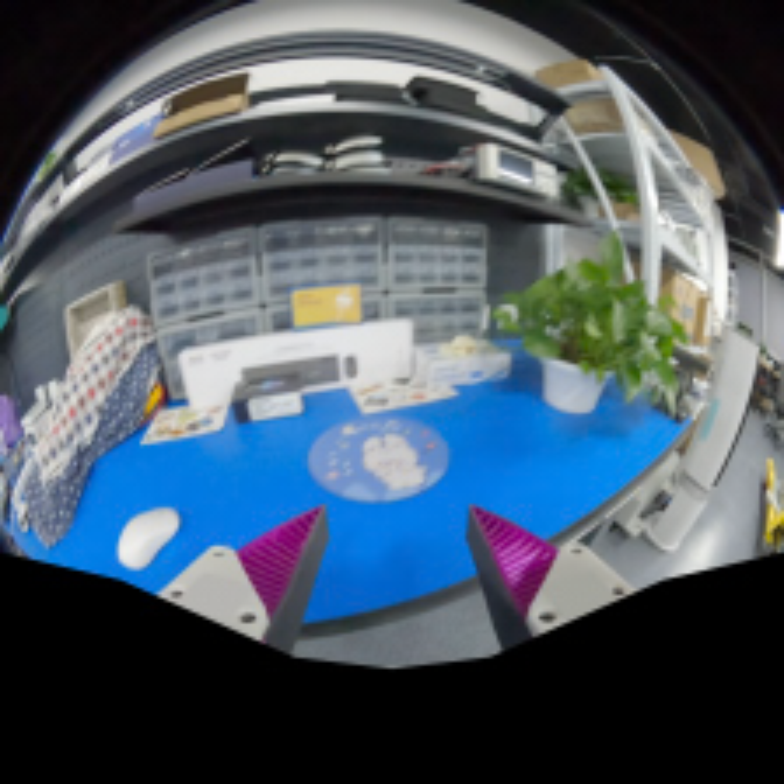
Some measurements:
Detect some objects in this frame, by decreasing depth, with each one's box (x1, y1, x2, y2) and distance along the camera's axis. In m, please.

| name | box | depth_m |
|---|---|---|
| clear plastic container | [385, 290, 486, 343] | 0.770 |
| cardboard box | [413, 343, 511, 385] | 0.690 |
| clear plastic container | [388, 217, 486, 290] | 0.681 |
| paper card | [350, 382, 458, 413] | 0.656 |
| white electronic device | [178, 318, 413, 406] | 0.650 |
| paper card | [290, 284, 360, 329] | 0.609 |
| clear plastic container | [259, 217, 385, 301] | 0.604 |
| clear plastic container | [158, 308, 266, 399] | 0.576 |
| clear plastic container | [147, 231, 262, 326] | 0.562 |
| paper card | [140, 406, 228, 444] | 0.537 |
| white electronic device | [472, 144, 560, 200] | 0.459 |
| round blue mouse pad | [308, 416, 448, 504] | 0.452 |
| green potted plant | [494, 234, 686, 413] | 0.416 |
| white electronic device | [161, 546, 270, 640] | 0.071 |

